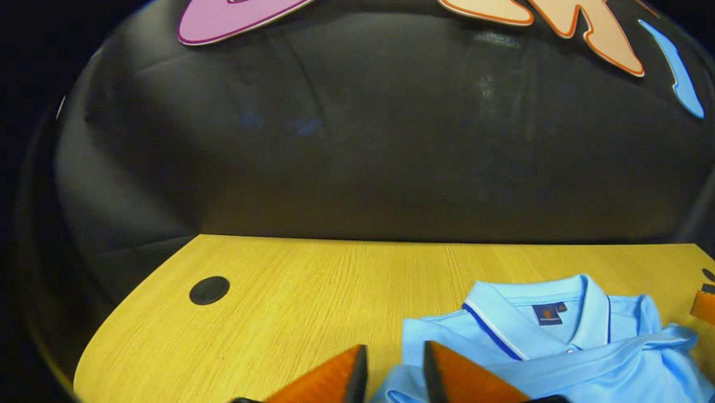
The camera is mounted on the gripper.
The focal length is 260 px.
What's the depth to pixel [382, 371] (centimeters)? ~15.1 cm
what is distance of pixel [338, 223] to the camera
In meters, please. ~0.335 m
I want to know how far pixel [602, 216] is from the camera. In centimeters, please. ~25.3 cm
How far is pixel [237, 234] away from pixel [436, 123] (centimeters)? ~33.3 cm
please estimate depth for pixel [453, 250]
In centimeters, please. ~31.2 cm
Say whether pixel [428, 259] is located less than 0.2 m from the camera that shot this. no
